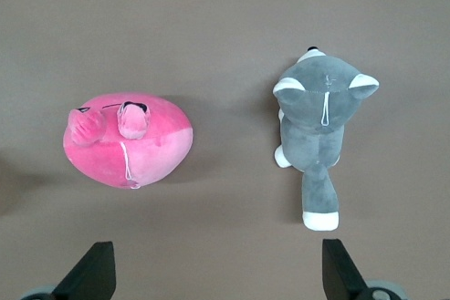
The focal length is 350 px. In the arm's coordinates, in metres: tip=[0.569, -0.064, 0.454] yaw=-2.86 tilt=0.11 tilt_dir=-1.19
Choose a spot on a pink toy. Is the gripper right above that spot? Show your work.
Pink toy: at (127, 139)
Spot straight below the gripper: (236, 150)
Error right in the image ~ -0.141 m
Error up in the image ~ 0.030 m
Image right, in the arm's axes = (cos(yaw), sin(yaw)) = (cos(-2.86), sin(-2.86)) = (-0.961, -0.278)
Image up, in the arm's axes = (-sin(yaw), cos(yaw)) = (0.278, -0.961)
Move = error right * image right + error up * image up = -0.141 * (-0.961, -0.278) + 0.030 * (0.278, -0.961) = (0.144, 0.010) m
Goal = tip + move = (0.569, -0.064) + (0.144, 0.010) = (0.713, -0.054) m
Distance to move = sqrt(0.144**2 + 0.010**2) = 0.144 m
Lined up (within 0.02 m)? 0.144 >= 0.02, so no
